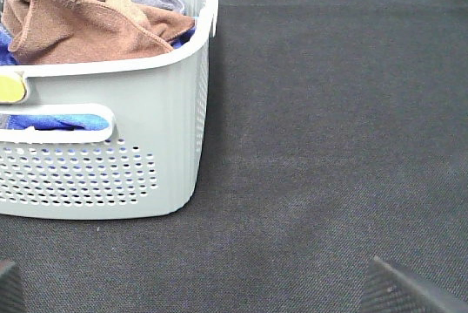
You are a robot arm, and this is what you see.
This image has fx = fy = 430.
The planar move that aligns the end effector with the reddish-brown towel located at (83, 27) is 11.2 centimeters to the left and 5.9 centimeters up.
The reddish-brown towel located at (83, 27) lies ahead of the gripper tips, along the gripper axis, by 38.7 centimeters.
